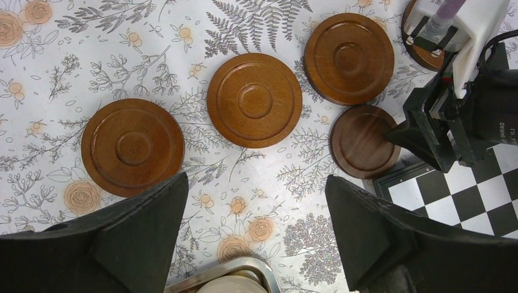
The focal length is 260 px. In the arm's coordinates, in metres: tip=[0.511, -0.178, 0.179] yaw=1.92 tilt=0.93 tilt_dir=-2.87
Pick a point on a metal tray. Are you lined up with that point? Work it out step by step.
Metal tray: at (243, 264)
Spot straight below the gripper: (244, 172)
Error right in the image ~ -0.002 m
Error up in the image ~ -0.105 m
Image right, in the arm's axes = (cos(yaw), sin(yaw)) = (cos(1.92), sin(1.92)) = (-0.342, 0.940)
Image up, in the arm's axes = (-sin(yaw), cos(yaw)) = (-0.940, -0.342)
Move = error right * image right + error up * image up = -0.002 * (-0.342, 0.940) + (-0.105) * (-0.940, -0.342) = (0.099, 0.034) m
Target = tip + move = (0.511, -0.178) + (0.099, 0.034) = (0.610, -0.144) m
Distance to move = sqrt(0.099**2 + 0.034**2) = 0.105 m
Lined up (within 0.02 m)? 0.105 >= 0.02, so no
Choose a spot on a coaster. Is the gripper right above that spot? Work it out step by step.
Coaster: at (132, 143)
Spot straight below the gripper: (244, 172)
Error right in the image ~ -0.126 m
Error up in the image ~ 0.032 m
Image right, in the arm's axes = (cos(yaw), sin(yaw)) = (cos(1.92), sin(1.92)) = (-0.342, 0.940)
Image up, in the arm's axes = (-sin(yaw), cos(yaw)) = (-0.940, -0.342)
Move = error right * image right + error up * image up = -0.126 * (-0.342, 0.940) + 0.032 * (-0.940, -0.342) = (0.013, -0.129) m
Target = tip + move = (0.511, -0.178) + (0.013, -0.129) = (0.524, -0.307) m
Distance to move = sqrt(0.013**2 + (-0.129)**2) = 0.130 m
Lined up (within 0.02 m)? 0.130 >= 0.02, so no
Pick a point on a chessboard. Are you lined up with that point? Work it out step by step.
Chessboard: at (466, 198)
Spot straight below the gripper: (244, 172)
Error right in the image ~ 0.266 m
Error up in the image ~ -0.031 m
Image right, in the arm's axes = (cos(yaw), sin(yaw)) = (cos(1.92), sin(1.92)) = (-0.342, 0.940)
Image up, in the arm's axes = (-sin(yaw), cos(yaw)) = (-0.940, -0.342)
Move = error right * image right + error up * image up = 0.266 * (-0.342, 0.940) + (-0.031) * (-0.940, -0.342) = (-0.062, 0.261) m
Target = tip + move = (0.511, -0.178) + (-0.062, 0.261) = (0.449, 0.083) m
Distance to move = sqrt((-0.062)**2 + 0.261**2) = 0.268 m
Lined up (within 0.02 m)? 0.268 >= 0.02, so no
